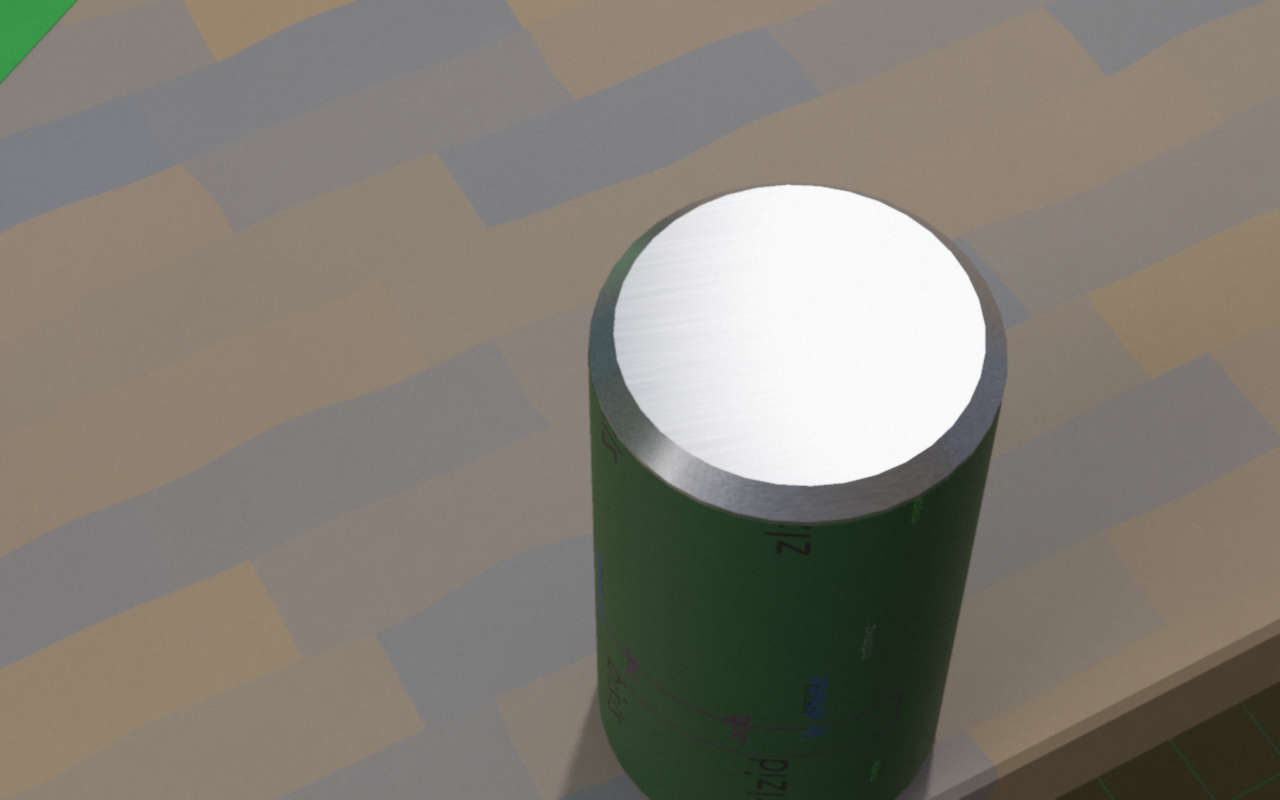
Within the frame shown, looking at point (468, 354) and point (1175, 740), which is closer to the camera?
point (468, 354)

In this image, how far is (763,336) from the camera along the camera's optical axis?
1.334ft

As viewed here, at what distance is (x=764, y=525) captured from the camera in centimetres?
39.4

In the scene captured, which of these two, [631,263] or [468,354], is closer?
[631,263]

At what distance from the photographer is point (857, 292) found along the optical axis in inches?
16.21

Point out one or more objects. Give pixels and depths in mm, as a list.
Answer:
- can (785, 491): 391 mm

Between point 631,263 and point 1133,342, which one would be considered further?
point 1133,342

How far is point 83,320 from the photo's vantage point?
0.56 m

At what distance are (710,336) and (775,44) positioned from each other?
21.2 centimetres

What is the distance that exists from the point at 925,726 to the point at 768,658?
6.2 centimetres

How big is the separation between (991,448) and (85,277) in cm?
23.6

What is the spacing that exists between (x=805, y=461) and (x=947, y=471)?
0.073ft

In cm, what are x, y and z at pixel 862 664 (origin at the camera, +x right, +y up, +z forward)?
(3.7, -4.4, 43.3)

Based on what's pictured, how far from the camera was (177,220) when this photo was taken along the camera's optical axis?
576mm

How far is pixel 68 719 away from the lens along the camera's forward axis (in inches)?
19.91

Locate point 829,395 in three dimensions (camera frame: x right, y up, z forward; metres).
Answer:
(0.029, 0.001, 0.400)

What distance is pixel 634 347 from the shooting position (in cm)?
40.6

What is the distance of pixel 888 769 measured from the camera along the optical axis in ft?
1.56
